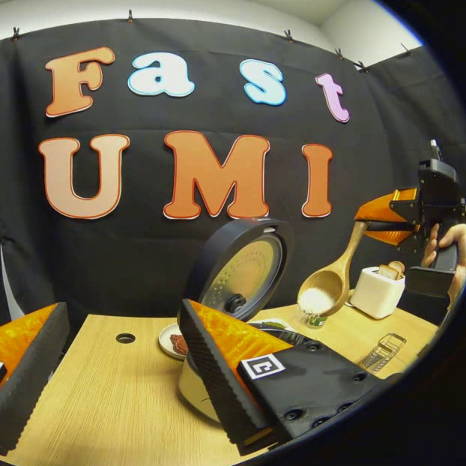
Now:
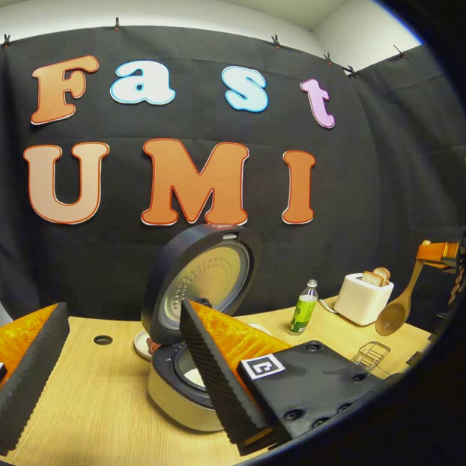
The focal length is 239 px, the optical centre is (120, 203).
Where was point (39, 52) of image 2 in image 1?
[51, 44]
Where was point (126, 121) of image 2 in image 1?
[145, 113]
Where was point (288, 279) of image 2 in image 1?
[308, 273]
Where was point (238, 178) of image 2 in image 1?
[259, 171]
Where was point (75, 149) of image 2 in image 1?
[93, 142]
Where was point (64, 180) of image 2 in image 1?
[83, 174]
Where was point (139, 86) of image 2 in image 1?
[158, 78]
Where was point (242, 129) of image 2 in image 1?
[262, 122]
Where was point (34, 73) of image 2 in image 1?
[48, 64]
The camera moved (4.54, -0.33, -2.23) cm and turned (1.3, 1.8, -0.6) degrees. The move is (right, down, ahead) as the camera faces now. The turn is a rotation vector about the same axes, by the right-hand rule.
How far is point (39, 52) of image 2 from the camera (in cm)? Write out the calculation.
In image 1: (51, 44)
Lens distortion: too large to triangulate
Depth by eye ~ 80.7 cm
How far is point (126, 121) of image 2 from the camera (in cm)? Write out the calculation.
In image 1: (145, 113)
Lens distortion: too large to triangulate
Depth by eye ~ 78.1 cm
